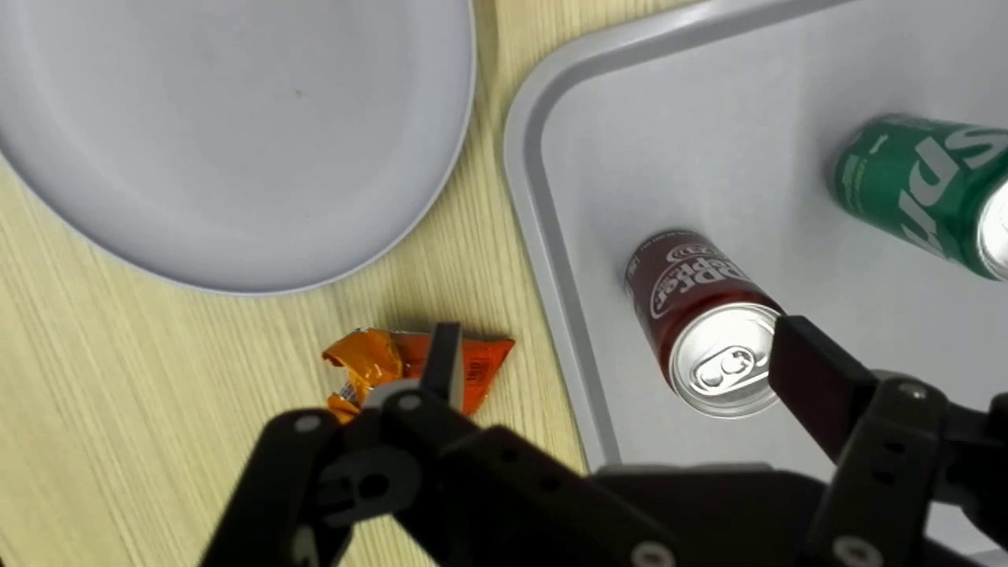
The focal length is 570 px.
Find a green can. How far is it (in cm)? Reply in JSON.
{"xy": [922, 168], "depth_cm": 24.4}
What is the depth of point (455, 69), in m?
0.292
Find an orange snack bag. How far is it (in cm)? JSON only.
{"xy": [379, 355], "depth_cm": 30.4}
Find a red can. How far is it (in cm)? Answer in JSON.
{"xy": [709, 313], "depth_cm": 23.0}
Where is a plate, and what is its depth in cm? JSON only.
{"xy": [232, 131], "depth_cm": 31.1}
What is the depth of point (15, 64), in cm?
29.7
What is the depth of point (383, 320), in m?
0.351
